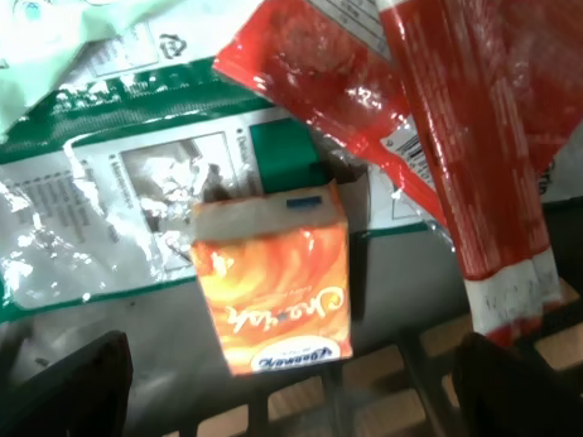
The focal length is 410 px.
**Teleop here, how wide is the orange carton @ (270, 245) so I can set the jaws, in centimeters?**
Roughly 4.7 cm.

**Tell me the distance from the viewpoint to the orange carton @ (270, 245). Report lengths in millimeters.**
It's 128 mm away.

